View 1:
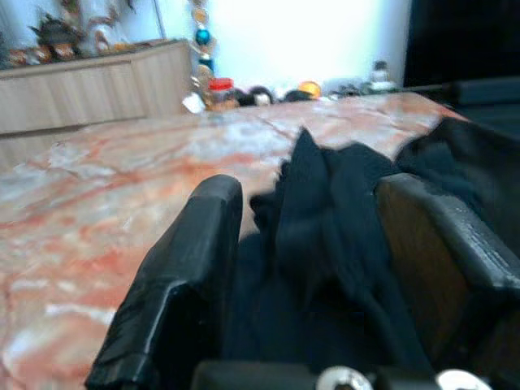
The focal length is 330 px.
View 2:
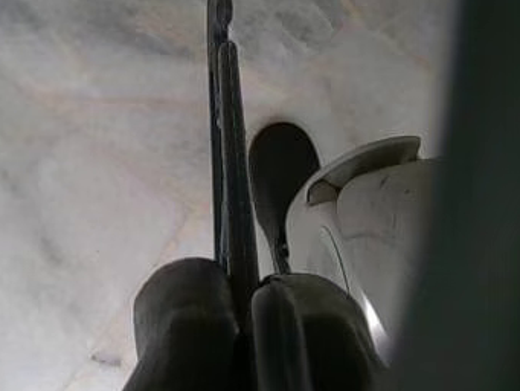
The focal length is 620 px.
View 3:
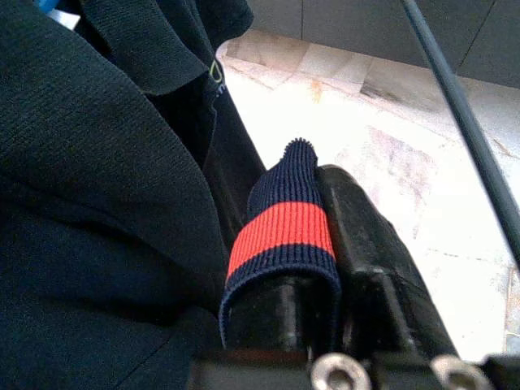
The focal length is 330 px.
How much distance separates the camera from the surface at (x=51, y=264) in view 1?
12.3 inches
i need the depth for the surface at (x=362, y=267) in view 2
12.2 inches
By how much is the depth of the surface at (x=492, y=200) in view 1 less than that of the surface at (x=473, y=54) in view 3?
16.5 inches
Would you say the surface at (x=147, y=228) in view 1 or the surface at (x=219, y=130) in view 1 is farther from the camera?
The surface at (x=219, y=130) in view 1
